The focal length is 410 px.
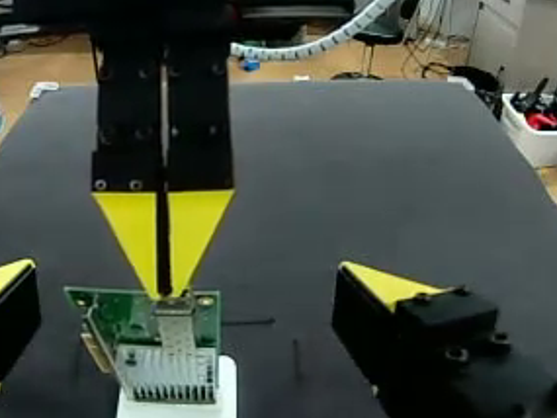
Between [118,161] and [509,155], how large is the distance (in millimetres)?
509

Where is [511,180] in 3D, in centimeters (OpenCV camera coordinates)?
(29.1, -1.8, 45.2)

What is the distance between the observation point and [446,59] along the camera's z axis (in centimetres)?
242.1

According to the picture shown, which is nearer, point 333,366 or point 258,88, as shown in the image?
point 333,366

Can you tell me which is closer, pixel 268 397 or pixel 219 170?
pixel 219 170

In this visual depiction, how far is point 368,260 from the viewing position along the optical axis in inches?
14.56

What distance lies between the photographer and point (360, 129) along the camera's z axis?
19.96 inches

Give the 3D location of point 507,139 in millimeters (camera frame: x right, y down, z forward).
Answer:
(327, -76, 512)

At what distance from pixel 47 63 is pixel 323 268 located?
251.1cm

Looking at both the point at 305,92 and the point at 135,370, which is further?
the point at 305,92

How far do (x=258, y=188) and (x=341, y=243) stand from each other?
0.343ft

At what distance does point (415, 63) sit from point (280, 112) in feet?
7.085

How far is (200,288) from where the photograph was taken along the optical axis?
0.336 metres

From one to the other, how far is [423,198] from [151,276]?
1.158 ft

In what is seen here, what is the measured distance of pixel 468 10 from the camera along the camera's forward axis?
2310mm

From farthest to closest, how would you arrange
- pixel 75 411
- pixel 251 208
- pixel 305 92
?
pixel 305 92 → pixel 251 208 → pixel 75 411

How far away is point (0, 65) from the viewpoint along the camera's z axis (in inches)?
83.32

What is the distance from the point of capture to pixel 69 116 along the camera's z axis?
490mm

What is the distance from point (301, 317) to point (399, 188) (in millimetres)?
189

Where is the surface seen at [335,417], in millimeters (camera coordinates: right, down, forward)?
(47, 150, 268)

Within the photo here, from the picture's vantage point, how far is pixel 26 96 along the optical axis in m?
1.867

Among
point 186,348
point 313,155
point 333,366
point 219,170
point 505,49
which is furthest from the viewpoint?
point 505,49

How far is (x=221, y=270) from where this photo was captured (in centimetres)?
35.1
